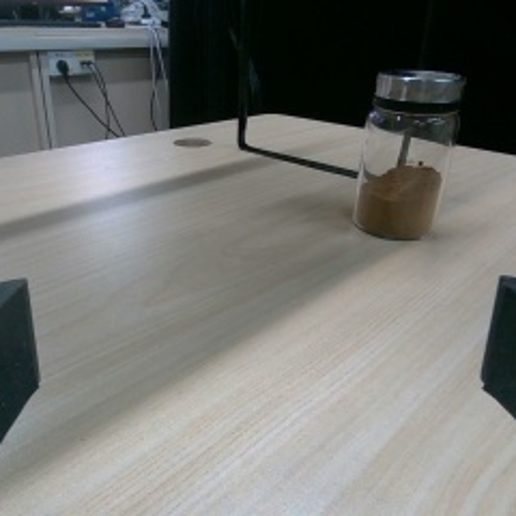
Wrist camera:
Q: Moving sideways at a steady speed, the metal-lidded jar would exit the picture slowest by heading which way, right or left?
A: left
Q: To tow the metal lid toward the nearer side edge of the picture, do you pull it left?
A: no
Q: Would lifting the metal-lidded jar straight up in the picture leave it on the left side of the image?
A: no
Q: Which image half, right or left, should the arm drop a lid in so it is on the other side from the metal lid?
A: left
